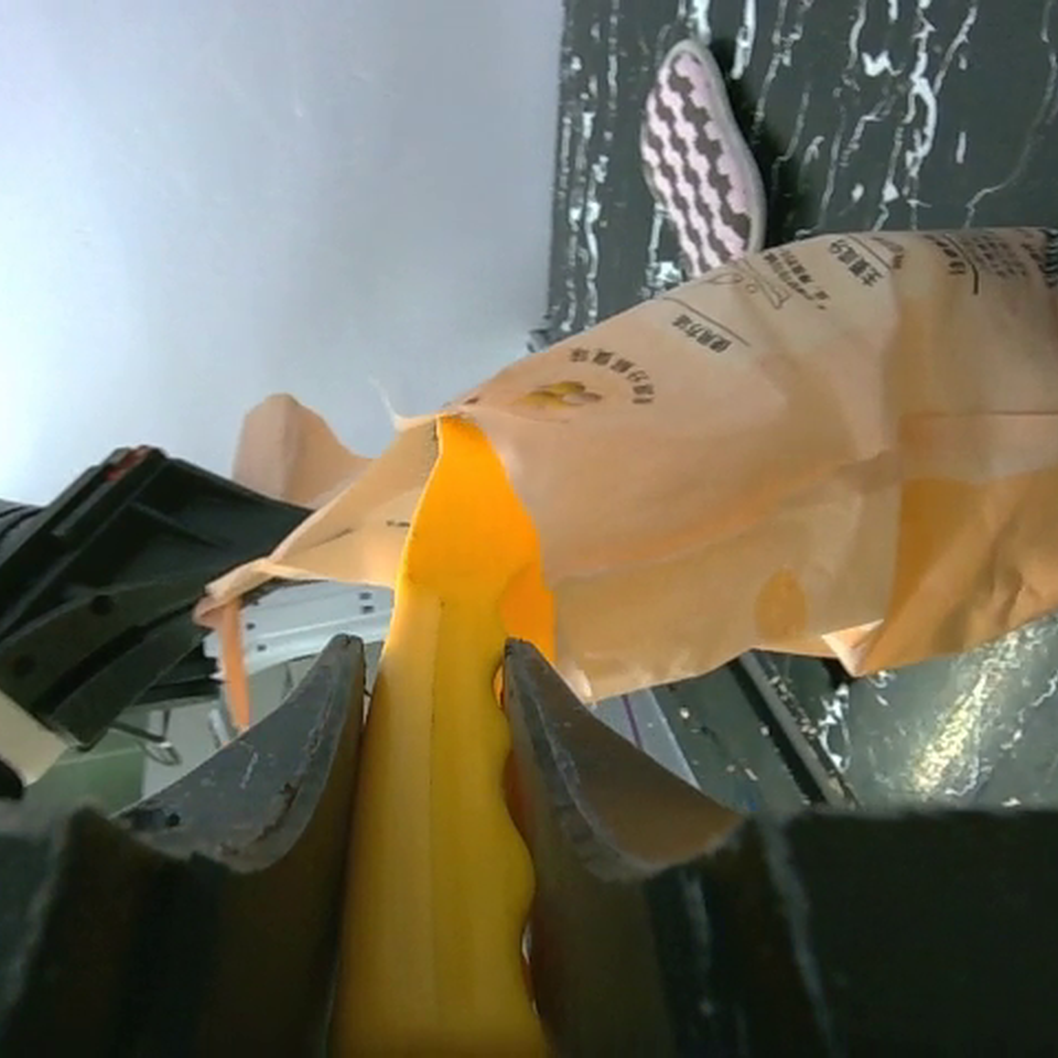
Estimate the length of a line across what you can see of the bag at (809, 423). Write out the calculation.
True span ≈ 12.7 cm
Edge pixels: (767, 252), (871, 669)
Span in the image = √((871 − 767)² + (669 − 252)²) = 430 px
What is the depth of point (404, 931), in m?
0.086
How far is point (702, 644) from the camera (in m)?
0.228
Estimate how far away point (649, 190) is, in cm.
56.6
